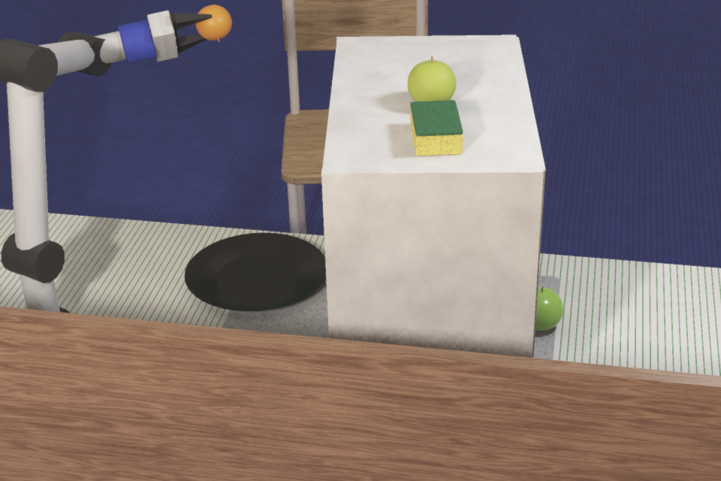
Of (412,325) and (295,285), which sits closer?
(412,325)

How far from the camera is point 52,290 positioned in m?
2.053

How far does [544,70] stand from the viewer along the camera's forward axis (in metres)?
5.097

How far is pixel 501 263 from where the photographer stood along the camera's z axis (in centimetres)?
175.3

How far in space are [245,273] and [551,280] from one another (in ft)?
1.812

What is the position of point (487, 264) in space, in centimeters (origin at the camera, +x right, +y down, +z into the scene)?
(17.8, 3.3, 175.4)

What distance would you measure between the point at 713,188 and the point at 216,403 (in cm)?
310.0

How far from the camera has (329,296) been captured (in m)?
1.791

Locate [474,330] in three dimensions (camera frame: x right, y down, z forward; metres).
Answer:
(0.166, 0.131, 1.815)

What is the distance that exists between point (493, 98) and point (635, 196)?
2.449 m

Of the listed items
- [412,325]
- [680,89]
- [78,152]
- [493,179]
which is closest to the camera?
[493,179]

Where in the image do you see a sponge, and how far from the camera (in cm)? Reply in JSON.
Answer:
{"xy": [436, 128], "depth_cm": 171.2}

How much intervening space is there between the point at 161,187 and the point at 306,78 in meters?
1.002

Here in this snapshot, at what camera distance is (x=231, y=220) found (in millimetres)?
4135

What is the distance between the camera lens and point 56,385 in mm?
1527

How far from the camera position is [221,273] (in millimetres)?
2261

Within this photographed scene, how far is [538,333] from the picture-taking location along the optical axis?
82.27 inches

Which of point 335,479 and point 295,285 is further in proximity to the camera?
point 295,285
